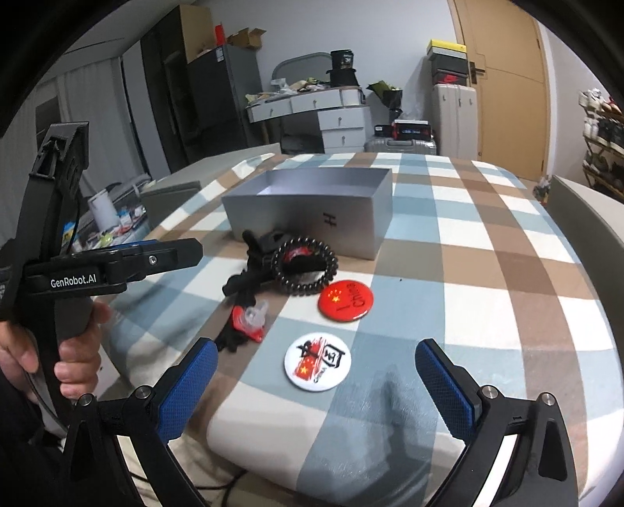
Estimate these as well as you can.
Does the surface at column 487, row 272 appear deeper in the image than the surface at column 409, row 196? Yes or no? no
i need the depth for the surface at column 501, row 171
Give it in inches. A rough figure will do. about 16 inches
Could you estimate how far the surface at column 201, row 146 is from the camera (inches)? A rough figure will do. about 82 inches
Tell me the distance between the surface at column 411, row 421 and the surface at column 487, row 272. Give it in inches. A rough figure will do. about 6 inches
